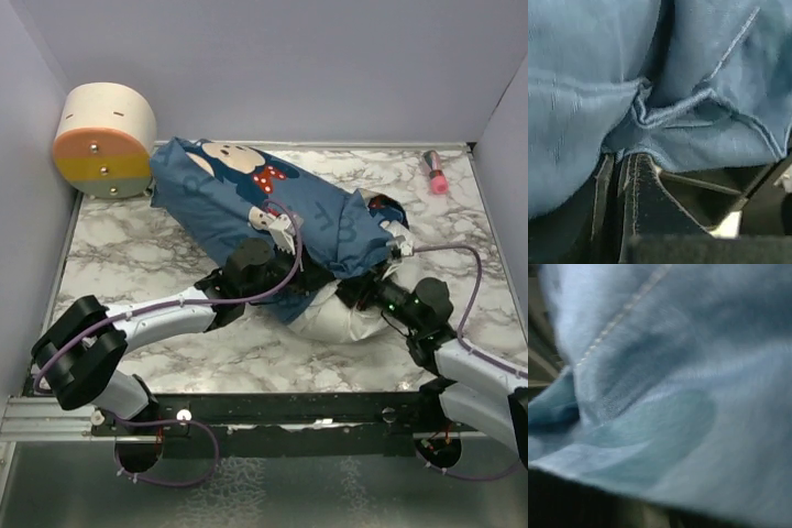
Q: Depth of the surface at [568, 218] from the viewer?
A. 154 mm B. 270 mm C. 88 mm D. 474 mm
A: C.
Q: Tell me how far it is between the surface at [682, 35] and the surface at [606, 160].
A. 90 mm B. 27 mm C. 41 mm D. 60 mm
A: C.
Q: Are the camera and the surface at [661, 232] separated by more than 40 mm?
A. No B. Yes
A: B.
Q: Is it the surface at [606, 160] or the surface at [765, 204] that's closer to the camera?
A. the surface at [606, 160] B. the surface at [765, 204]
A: A.
